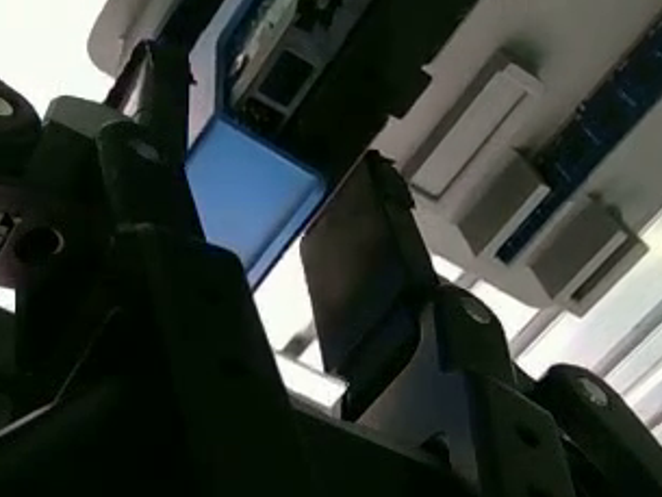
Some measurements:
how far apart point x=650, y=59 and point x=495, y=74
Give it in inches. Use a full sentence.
Point x=650, y=59 and point x=495, y=74 are 1.9 in apart.
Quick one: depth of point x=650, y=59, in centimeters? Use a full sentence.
In camera coordinates, point x=650, y=59 has a depth of 29.0 cm.
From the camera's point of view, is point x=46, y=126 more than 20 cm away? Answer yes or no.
No.
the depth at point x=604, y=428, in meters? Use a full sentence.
From where the picture was taken, point x=604, y=428 is about 0.116 m away.
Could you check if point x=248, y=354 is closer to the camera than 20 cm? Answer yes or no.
Yes.
